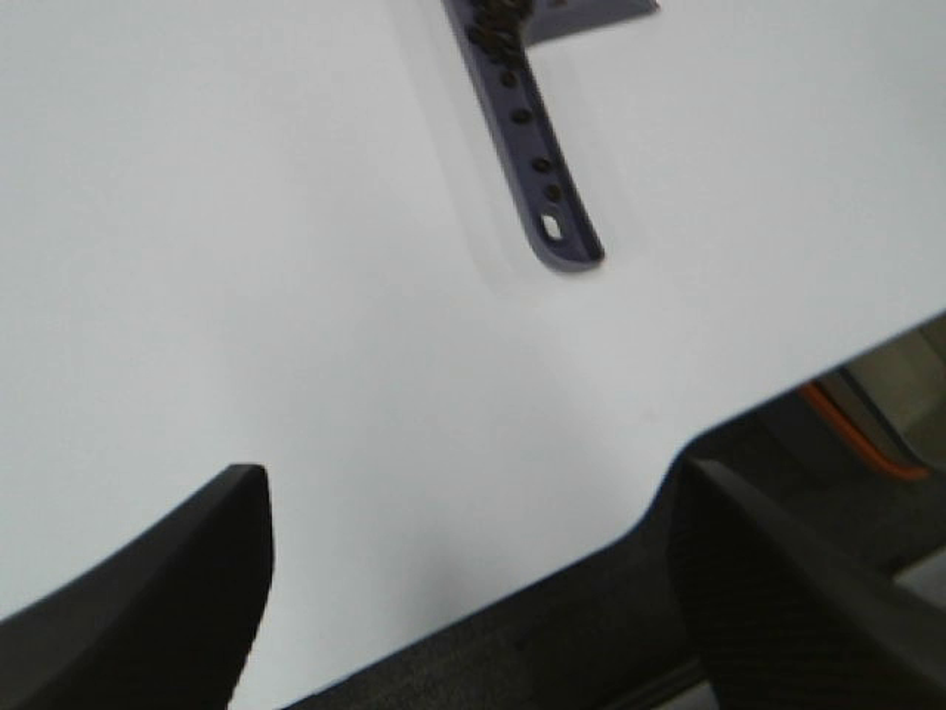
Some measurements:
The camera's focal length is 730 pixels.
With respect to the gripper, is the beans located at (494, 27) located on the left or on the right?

Right

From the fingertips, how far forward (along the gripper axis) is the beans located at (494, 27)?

About 33.2 cm

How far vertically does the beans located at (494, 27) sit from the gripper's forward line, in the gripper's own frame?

Up: 8.1 cm

